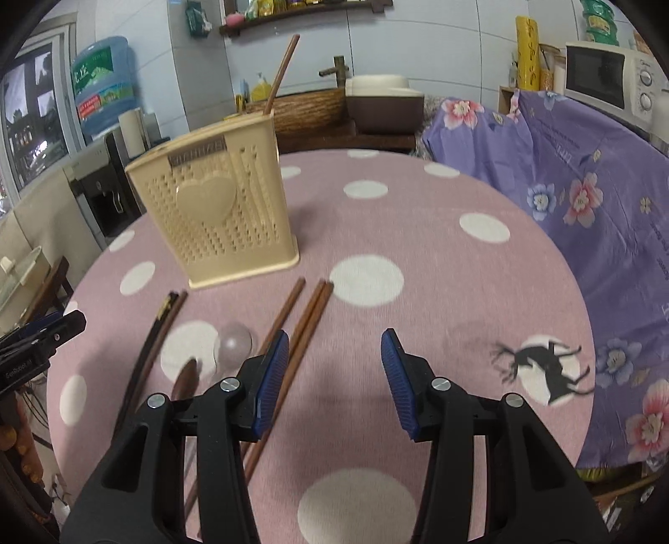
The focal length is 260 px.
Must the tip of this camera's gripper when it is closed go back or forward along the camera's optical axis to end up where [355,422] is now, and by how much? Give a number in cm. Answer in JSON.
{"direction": "forward", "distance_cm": 1.9}

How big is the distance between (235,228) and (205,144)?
0.286 ft

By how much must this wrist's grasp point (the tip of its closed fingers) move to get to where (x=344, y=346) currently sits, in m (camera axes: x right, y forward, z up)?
(0.006, 0.066, -0.023)

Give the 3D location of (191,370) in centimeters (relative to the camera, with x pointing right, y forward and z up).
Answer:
(-11.7, 17.5, -8.2)

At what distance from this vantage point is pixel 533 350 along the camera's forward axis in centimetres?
16.1

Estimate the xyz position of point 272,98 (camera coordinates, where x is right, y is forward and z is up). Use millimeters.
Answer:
(-60, 203, 166)

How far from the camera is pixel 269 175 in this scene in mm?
201

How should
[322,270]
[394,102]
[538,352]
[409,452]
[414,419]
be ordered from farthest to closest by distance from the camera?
[394,102]
[322,270]
[538,352]
[409,452]
[414,419]

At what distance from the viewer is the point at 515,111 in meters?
0.661

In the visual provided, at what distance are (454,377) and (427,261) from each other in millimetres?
130

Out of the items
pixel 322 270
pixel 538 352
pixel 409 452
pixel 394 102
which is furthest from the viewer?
pixel 394 102

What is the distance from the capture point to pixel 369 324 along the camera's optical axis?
8.18 inches

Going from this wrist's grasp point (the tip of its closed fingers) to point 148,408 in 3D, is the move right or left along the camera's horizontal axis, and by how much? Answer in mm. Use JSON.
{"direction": "left", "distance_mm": 59}

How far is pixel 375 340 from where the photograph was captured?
0.196 m

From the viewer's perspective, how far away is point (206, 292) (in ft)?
0.839

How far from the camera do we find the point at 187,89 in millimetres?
677

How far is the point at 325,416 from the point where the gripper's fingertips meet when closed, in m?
0.067

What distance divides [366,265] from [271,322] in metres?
0.111

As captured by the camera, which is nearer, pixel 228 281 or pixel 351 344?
pixel 351 344

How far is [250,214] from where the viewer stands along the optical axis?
8.75 inches

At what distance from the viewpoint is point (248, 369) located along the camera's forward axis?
3.34 inches

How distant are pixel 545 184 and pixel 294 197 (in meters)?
0.797

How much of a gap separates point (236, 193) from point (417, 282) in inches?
7.24

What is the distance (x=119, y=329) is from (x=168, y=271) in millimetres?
107

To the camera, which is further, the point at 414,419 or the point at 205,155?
the point at 205,155

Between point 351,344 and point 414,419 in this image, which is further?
point 351,344

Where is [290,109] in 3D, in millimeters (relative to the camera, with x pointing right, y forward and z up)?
(-138, 673, 494)
